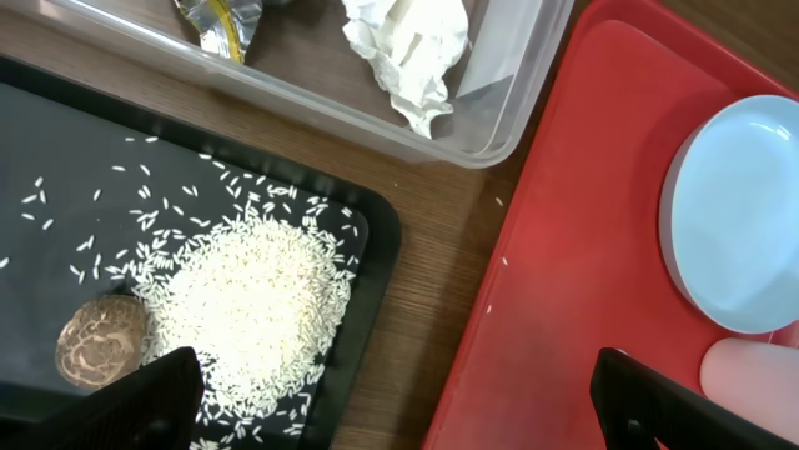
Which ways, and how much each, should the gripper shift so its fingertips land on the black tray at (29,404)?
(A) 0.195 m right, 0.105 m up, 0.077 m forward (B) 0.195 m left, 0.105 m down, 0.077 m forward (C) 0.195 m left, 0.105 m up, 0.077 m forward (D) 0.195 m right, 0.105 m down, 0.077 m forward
B
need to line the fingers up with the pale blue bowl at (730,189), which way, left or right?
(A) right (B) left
A
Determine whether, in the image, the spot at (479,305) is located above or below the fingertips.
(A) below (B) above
B
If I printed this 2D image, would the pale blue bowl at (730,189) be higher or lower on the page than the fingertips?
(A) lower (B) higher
B
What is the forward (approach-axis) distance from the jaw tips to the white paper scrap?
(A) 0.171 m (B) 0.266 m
A
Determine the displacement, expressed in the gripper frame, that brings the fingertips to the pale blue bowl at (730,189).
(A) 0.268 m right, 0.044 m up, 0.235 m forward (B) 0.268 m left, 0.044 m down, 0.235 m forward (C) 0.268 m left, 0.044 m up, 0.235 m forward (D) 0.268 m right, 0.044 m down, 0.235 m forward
D
